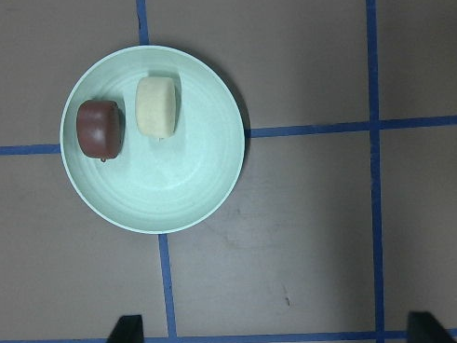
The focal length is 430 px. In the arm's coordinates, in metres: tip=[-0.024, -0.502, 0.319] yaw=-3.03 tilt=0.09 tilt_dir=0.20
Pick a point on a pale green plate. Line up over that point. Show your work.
Pale green plate: pixel (163, 185)
Spot straight below the gripper: (275, 187)
Offset right in the image: about -0.127 m
Offset up in the image: about 0.002 m
Image right, in the arm's axes = (cos(yaw), sin(yaw)) = (cos(-3.03), sin(-3.03)) = (-0.994, -0.111)
Image up, in the arm's axes = (-sin(yaw), cos(yaw)) = (0.111, -0.994)
Move = offset right * image right + offset up * image up = -0.127 * (-0.994, -0.111) + 0.002 * (0.111, -0.994) = (0.126, 0.012) m
Goal = tip + move = (-0.024, -0.502) + (0.126, 0.012) = (0.102, -0.490) m
Length of the move = sqrt(0.126^2 + 0.012^2) = 0.127 m
Lined up already (within 0.02 m)? 0.127 >= 0.02, so no
